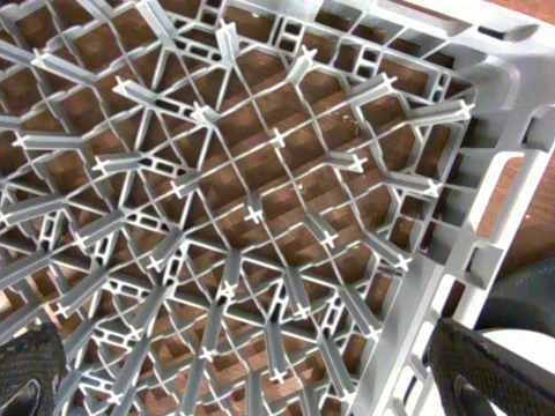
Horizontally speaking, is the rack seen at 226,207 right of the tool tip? no
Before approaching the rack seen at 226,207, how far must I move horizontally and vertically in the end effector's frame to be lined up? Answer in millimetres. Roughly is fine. left 20 millimeters; down 74 millimeters
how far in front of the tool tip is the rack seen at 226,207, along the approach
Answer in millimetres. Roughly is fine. 229 millimeters
